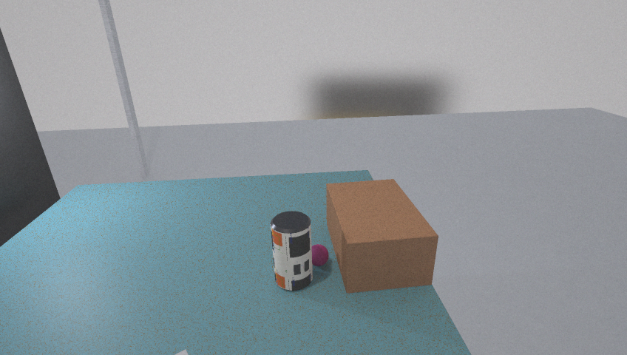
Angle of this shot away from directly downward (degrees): 66 deg
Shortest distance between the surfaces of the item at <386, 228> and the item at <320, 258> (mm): 17mm
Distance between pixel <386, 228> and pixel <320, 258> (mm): 134mm
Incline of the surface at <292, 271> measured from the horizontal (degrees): 90 deg
